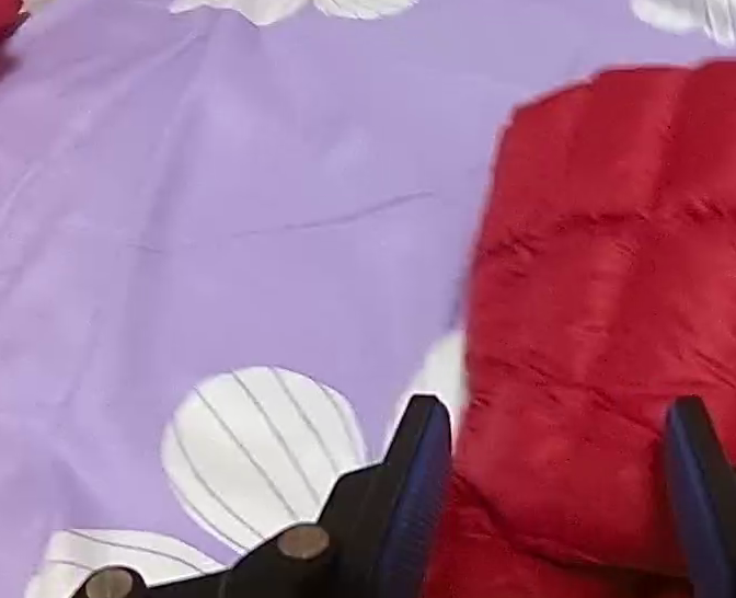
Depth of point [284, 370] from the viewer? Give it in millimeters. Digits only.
215
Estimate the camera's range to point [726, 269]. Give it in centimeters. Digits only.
14.4
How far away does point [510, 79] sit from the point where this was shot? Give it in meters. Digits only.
0.312
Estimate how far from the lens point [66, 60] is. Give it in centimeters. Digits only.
37.2
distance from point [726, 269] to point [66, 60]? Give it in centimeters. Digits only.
38.6
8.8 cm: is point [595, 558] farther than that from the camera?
Yes
